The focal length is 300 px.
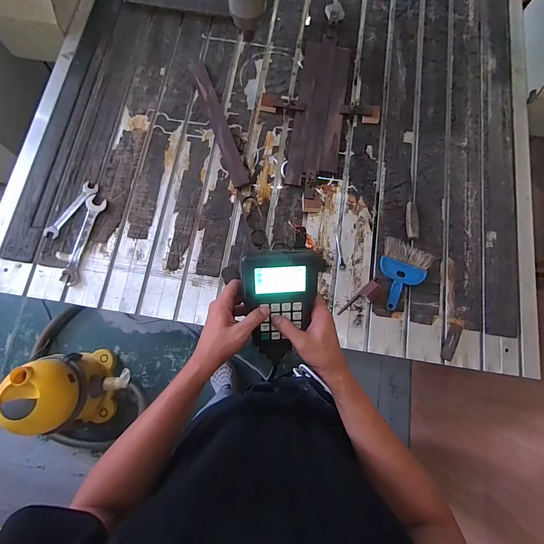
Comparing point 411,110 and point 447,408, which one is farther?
point 447,408

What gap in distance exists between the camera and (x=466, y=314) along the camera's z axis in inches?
31.55

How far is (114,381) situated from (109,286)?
0.676m

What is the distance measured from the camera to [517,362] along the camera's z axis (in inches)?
30.57

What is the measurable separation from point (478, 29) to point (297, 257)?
122.1 centimetres

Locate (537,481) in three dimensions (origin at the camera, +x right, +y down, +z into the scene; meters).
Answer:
(0.823, 0.652, 0.921)

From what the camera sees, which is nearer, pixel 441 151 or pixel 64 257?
pixel 64 257

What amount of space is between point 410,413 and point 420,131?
1229mm

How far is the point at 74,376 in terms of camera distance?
115.4 cm

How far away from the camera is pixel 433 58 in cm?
100.5

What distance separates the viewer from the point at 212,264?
0.801 metres

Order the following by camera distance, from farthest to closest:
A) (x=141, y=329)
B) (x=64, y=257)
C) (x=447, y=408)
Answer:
(x=141, y=329) → (x=447, y=408) → (x=64, y=257)

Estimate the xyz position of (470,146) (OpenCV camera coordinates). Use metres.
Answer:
(0.602, -0.380, 0.929)

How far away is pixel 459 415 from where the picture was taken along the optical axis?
47.06 inches

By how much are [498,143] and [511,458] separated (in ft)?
3.380

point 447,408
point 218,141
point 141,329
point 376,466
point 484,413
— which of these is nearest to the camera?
point 376,466

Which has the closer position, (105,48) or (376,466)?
(376,466)

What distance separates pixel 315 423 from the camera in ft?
1.396

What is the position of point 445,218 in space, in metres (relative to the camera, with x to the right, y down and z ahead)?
(0.500, -0.153, 0.872)

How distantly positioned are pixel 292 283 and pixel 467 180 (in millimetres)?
778

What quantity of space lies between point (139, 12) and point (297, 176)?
0.799 m

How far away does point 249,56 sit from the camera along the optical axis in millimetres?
988

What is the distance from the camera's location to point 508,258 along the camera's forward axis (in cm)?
84.6
